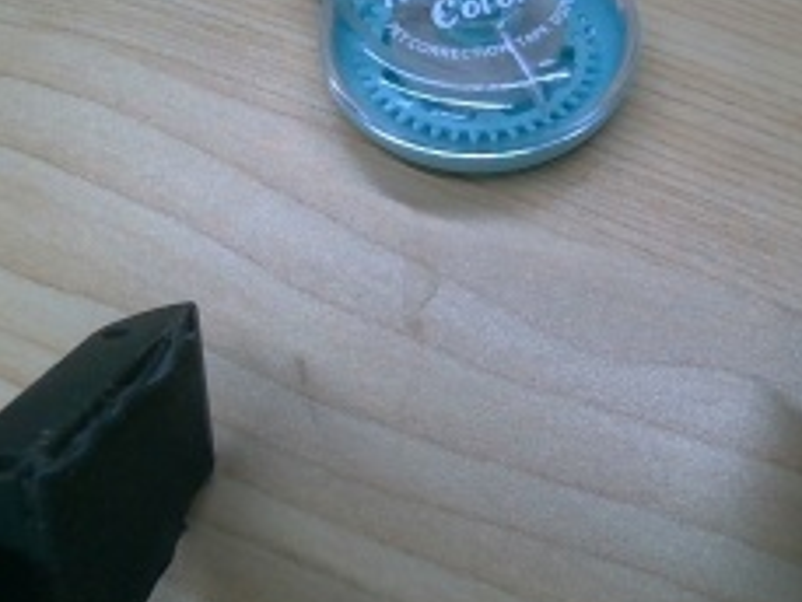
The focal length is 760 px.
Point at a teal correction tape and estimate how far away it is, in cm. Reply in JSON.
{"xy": [474, 12], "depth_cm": 12.1}
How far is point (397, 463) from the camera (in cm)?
10.0
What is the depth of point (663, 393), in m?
0.10
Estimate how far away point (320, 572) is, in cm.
9.4
